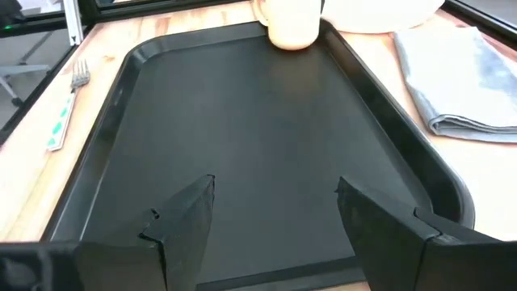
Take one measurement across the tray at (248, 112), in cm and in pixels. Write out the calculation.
Actual size ≈ 35.3 cm
Edge pixels: (78, 160), (434, 152)
Apparent size = √((434 - 78)² + (160 - 152)²) = 356 px
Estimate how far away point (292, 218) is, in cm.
23.0
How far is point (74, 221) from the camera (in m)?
0.238
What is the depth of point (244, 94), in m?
0.367
